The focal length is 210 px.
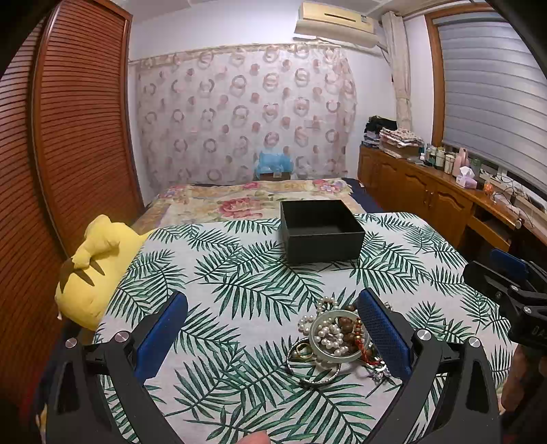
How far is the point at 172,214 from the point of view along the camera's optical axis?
109.6 centimetres

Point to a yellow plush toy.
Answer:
(94, 268)

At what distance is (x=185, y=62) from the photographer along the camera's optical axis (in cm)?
145.4

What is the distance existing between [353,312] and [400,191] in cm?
172.1

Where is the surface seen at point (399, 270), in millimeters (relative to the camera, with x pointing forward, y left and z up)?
(317, -220, -67)

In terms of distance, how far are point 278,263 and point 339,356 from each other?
0.190m

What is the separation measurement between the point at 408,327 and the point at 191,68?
2.372 m

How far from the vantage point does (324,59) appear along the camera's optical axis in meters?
1.584

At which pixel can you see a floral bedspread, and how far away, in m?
(253, 200), 1.311 m

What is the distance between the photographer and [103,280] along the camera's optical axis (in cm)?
44.8

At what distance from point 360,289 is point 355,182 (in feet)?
4.741

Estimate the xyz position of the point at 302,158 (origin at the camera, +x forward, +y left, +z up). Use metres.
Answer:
(2.135, -0.310, 0.792)

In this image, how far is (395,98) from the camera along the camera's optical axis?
1700mm

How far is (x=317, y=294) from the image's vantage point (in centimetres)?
28.8

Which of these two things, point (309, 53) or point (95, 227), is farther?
point (309, 53)

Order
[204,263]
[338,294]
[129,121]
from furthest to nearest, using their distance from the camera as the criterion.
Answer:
[129,121]
[204,263]
[338,294]

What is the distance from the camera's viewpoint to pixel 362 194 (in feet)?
4.584

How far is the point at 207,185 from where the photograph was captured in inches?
59.48

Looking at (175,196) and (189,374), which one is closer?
(189,374)
